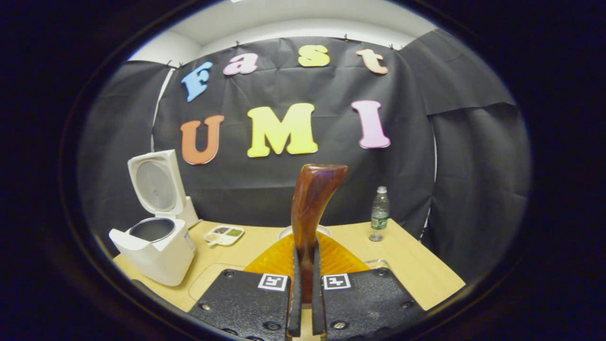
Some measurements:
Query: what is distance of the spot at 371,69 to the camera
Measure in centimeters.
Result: about 65.6 cm
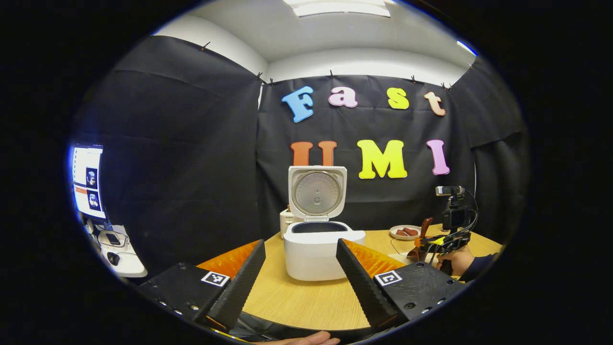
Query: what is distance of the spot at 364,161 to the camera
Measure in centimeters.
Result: about 102.1 cm
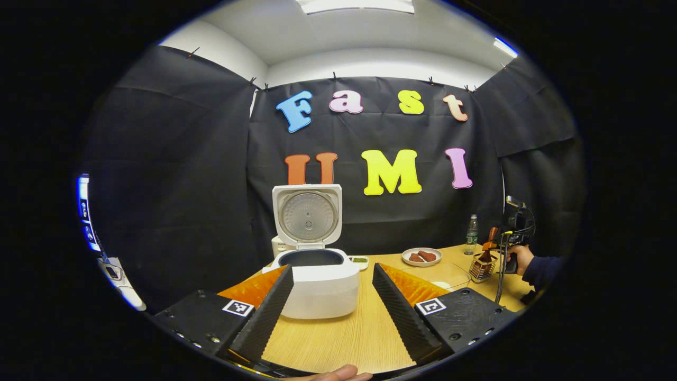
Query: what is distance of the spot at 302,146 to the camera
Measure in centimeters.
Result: about 104.6 cm
